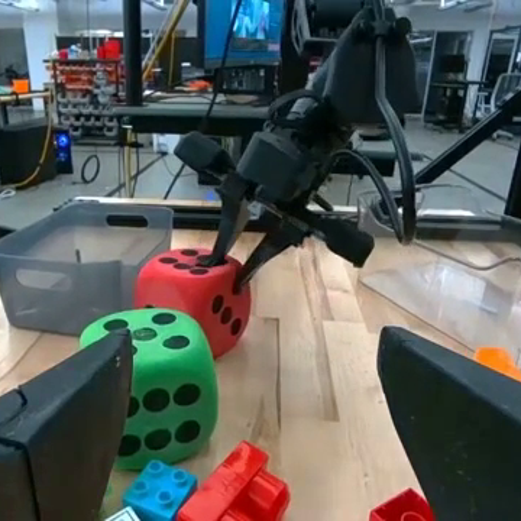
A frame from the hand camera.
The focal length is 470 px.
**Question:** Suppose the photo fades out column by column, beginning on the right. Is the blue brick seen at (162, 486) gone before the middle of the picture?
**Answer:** no

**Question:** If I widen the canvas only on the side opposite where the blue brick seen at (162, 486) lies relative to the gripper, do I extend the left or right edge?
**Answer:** right

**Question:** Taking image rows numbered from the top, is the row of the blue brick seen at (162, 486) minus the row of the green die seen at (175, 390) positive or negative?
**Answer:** positive

